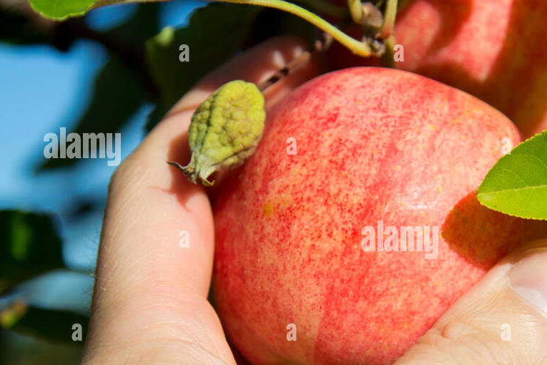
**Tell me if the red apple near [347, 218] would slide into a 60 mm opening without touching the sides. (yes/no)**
no

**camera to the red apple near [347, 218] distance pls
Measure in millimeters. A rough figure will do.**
I'd estimate 244 mm.

